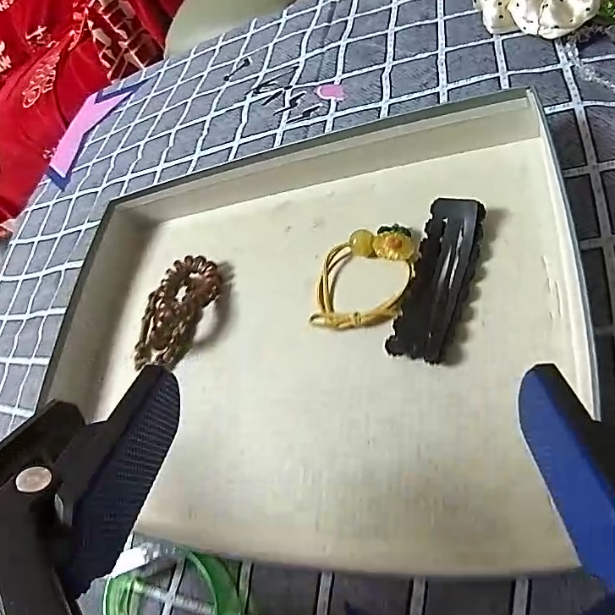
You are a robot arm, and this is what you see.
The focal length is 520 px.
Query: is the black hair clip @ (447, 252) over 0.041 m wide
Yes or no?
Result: No
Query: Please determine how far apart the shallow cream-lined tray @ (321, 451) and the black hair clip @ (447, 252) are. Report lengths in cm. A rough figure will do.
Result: 11 cm
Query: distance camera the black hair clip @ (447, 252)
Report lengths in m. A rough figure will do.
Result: 0.23 m
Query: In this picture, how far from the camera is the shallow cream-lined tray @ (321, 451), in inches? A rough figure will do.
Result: 8 in
